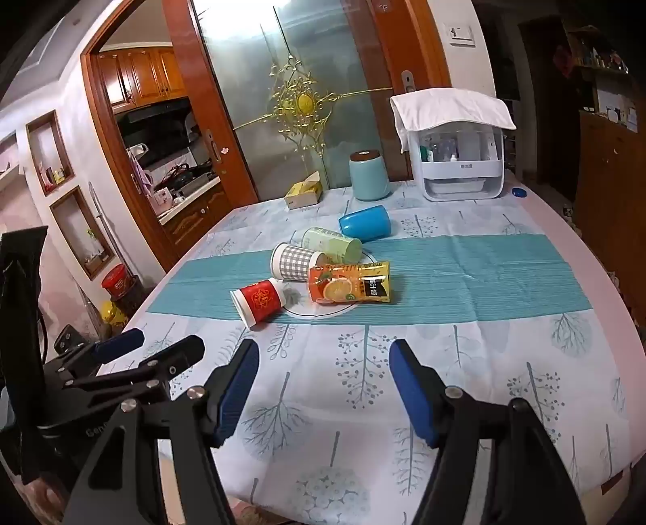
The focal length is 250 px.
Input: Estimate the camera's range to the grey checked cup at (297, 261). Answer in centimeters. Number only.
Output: 43.0
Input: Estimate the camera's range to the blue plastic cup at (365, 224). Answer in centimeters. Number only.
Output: 49.7
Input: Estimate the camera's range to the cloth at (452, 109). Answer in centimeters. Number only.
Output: 41.5
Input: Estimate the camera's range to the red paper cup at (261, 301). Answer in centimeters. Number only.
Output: 37.4
